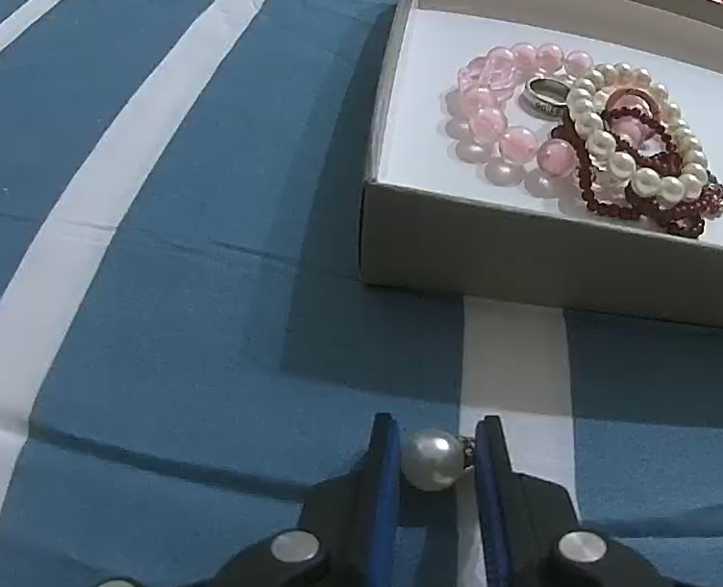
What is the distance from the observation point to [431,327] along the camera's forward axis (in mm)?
150

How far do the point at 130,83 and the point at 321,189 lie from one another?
0.11 metres

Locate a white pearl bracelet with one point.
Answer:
[632, 137]

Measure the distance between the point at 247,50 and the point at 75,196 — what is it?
0.10 m

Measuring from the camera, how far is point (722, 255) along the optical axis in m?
0.13

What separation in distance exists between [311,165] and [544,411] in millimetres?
106

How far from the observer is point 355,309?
0.501 feet

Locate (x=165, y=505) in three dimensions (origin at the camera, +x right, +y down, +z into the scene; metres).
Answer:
(-0.043, 0.045, 0.118)

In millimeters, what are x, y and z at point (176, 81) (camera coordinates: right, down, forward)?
(-76, -85, 220)

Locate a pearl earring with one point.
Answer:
(434, 457)

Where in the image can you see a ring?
(548, 96)

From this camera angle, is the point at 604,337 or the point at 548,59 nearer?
the point at 604,337

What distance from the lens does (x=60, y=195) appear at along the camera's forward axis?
17.6cm

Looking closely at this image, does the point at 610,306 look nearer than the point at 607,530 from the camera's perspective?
No

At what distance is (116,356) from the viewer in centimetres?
14.1

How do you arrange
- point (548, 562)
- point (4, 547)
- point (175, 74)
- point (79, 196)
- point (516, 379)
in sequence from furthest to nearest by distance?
point (175, 74) → point (79, 196) → point (516, 379) → point (4, 547) → point (548, 562)

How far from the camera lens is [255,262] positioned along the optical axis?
0.531 feet

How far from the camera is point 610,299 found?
5.79 inches

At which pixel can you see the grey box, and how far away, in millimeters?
(632, 281), 140 millimeters

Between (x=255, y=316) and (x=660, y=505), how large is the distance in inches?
4.36

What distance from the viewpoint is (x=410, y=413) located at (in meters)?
0.14
